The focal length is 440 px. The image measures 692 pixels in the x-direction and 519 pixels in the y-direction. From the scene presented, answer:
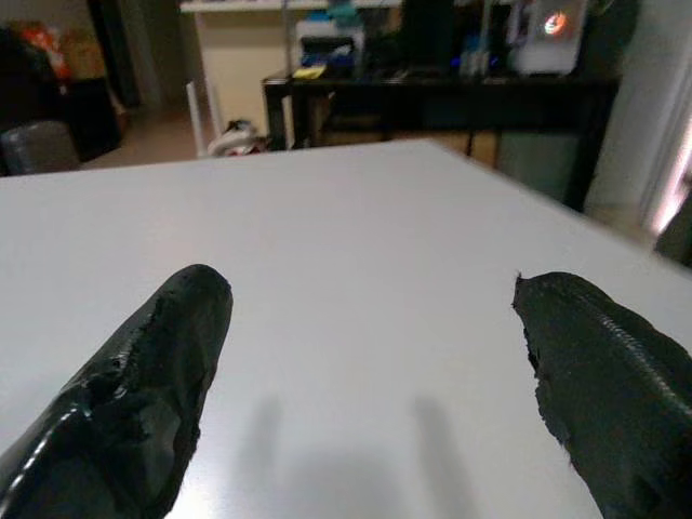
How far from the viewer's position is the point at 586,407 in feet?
0.25

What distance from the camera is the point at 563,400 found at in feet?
0.27

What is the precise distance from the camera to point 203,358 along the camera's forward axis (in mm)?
84

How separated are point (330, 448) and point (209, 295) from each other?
5.96 inches

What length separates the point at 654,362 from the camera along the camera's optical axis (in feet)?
0.21

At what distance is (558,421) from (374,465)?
0.14m

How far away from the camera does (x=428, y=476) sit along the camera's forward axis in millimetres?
198

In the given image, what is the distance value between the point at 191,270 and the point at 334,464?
0.15m

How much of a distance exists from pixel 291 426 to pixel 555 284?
0.17 meters

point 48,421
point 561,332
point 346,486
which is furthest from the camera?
point 346,486

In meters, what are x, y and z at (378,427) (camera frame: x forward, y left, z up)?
(0.222, -0.017, -0.088)

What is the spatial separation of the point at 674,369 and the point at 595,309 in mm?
15

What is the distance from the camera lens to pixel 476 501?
0.612 ft

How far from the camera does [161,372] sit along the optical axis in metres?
0.07

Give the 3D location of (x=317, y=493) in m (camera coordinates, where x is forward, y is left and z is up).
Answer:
(0.191, 0.012, -0.104)

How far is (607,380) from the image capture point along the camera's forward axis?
0.231 feet

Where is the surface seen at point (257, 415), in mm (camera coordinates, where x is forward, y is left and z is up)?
(228, 46, -84)

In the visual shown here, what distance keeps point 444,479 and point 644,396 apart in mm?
155

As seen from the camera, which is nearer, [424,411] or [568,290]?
[568,290]

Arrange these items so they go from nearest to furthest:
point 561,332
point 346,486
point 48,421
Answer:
point 48,421 < point 561,332 < point 346,486

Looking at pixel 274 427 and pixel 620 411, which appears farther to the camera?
pixel 274 427

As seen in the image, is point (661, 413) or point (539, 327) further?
point (539, 327)

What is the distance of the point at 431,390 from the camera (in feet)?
0.79
